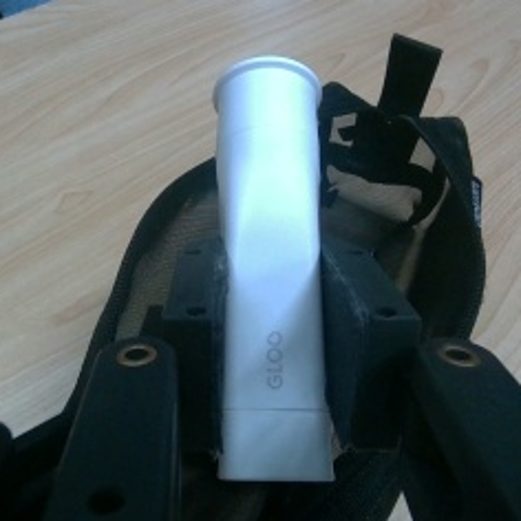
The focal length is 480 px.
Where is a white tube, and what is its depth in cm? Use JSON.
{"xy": [274, 413], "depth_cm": 9.1}
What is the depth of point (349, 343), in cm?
8.1
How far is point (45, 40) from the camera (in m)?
0.327
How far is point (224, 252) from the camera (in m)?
0.105
